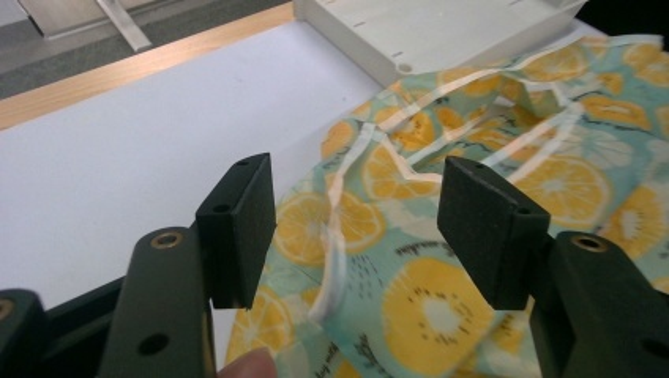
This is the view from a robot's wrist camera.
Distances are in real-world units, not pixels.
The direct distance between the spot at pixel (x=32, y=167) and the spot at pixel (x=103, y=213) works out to 0.075 m.
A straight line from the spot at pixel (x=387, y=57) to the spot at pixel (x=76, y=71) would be 1.339 m long.
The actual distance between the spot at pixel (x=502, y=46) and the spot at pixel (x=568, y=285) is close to 0.357 m.
